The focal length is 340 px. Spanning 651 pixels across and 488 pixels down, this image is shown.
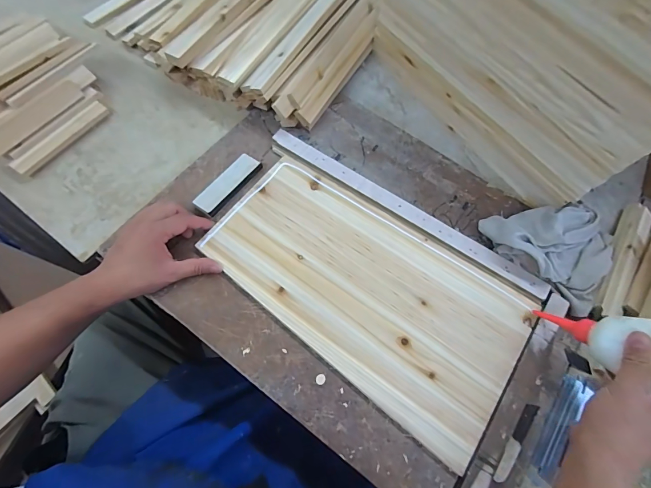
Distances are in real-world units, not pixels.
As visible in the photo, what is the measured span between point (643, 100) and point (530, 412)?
1.214 feet

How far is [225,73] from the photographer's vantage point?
51.2cm

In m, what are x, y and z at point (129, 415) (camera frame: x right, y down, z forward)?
(-0.274, 0.241, 0.469)

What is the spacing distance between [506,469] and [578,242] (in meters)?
0.310

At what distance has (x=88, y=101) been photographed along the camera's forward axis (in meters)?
0.534

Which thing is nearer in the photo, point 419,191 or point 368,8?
point 419,191

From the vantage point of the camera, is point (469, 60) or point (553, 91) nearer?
point (553, 91)

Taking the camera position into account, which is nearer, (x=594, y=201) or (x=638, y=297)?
(x=638, y=297)

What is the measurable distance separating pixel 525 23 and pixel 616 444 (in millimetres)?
451

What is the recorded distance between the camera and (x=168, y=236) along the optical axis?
422 mm

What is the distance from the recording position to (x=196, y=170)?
1.703ft

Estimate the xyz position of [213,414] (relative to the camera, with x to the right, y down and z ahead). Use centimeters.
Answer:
(-16.3, 25.0, 49.0)

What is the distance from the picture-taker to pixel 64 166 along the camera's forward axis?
20.07 inches

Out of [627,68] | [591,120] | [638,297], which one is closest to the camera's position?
[627,68]

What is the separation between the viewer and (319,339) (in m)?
0.429

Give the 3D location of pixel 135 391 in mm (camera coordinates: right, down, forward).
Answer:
(-283, 220, 498)

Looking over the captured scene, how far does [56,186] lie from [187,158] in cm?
19.1

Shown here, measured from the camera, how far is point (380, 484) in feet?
1.218

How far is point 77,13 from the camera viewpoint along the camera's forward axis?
62.9 centimetres

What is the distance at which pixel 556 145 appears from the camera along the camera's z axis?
1.493 feet

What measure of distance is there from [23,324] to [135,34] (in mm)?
503

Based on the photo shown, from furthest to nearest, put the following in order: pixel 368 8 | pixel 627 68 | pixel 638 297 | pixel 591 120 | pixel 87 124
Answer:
1. pixel 368 8
2. pixel 87 124
3. pixel 638 297
4. pixel 591 120
5. pixel 627 68

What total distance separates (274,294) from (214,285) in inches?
3.24
